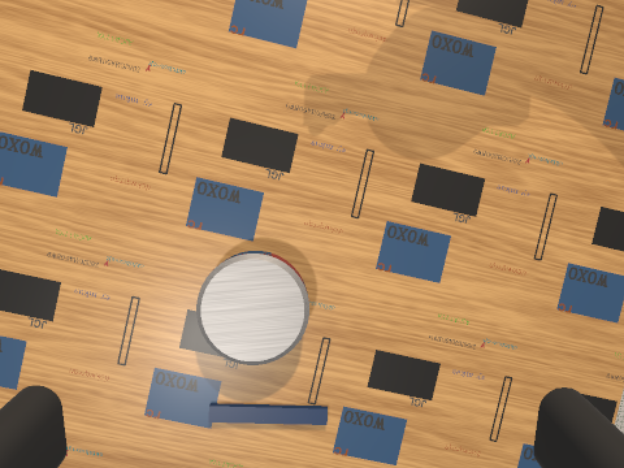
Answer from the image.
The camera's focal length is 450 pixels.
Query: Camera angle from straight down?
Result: 4 deg.
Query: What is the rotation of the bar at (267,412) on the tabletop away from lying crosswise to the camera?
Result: 3 deg.
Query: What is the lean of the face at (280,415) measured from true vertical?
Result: 89 deg.
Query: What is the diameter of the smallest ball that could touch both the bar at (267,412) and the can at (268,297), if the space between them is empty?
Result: 4.3 centimetres.
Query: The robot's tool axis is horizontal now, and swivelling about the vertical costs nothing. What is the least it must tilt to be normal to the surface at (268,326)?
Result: 90 deg.
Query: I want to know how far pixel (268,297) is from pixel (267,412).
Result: 10.5 centimetres.
